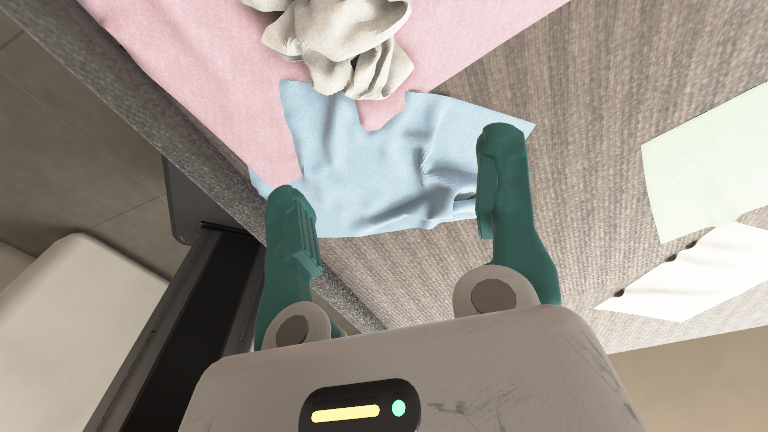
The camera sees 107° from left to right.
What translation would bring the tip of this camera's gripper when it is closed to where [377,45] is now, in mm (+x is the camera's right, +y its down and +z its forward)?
(-8, -152, 161)

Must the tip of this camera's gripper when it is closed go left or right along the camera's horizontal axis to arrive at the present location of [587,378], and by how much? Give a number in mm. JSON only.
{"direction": "right", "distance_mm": 25}

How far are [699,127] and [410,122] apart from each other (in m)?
0.416

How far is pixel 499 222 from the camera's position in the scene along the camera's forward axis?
0.079m

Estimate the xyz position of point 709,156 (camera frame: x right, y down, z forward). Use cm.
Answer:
(50.5, -9.2, 44.3)

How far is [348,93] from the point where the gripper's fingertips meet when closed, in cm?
24.1

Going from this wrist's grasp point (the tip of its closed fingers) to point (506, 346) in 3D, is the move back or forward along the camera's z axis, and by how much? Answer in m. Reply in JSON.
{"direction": "back", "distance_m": 0.080}

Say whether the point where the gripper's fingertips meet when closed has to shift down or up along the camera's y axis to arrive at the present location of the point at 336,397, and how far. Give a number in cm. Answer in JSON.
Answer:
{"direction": "down", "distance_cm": 4.5}

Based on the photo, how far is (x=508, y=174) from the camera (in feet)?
0.294

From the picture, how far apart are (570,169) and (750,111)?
0.759 ft

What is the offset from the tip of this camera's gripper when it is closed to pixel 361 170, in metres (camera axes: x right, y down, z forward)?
(-0.036, -0.052, 0.310)

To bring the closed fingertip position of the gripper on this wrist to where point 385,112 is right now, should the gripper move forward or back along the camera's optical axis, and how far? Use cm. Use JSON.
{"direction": "forward", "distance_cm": 24.5}

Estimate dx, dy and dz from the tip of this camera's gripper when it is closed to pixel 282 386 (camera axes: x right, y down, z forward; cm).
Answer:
(-1.9, 4.6, -7.3)

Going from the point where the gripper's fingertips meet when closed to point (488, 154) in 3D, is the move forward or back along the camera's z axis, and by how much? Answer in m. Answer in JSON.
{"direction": "back", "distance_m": 0.025}

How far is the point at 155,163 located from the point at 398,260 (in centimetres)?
93.1

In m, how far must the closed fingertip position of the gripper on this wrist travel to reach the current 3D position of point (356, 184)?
0.331

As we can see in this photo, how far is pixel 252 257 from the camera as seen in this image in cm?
81.4

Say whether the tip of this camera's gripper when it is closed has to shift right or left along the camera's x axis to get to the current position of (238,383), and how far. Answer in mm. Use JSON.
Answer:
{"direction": "left", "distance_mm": 28}

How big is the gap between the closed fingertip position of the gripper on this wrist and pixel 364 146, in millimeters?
294

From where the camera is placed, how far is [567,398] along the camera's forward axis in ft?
0.118
